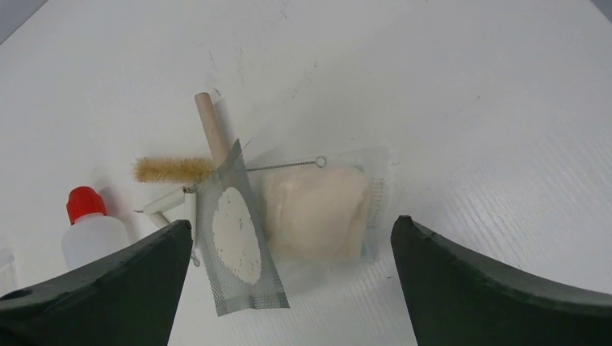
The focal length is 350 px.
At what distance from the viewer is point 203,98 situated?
322 mm

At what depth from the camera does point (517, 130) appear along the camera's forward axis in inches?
10.12

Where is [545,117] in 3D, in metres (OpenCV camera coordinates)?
(0.170, -0.039, 0.252)

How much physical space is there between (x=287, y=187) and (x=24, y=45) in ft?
1.520

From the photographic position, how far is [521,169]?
0.252m

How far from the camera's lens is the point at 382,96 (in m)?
0.296

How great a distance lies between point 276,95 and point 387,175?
12.9 cm

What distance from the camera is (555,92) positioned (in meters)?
0.253

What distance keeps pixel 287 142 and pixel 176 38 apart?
0.616ft

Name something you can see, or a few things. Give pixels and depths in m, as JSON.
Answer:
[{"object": "pouch", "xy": [315, 213], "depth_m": 0.282}]

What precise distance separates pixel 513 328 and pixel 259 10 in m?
0.355

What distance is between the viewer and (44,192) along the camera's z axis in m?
0.419

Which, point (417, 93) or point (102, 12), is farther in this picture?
point (102, 12)

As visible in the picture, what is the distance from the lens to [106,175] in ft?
1.274

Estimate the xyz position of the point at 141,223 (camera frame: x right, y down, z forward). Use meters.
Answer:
(-0.174, 0.054, 0.361)

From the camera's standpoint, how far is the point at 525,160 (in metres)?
0.252

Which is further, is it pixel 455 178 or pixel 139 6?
pixel 139 6

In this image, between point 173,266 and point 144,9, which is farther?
point 144,9
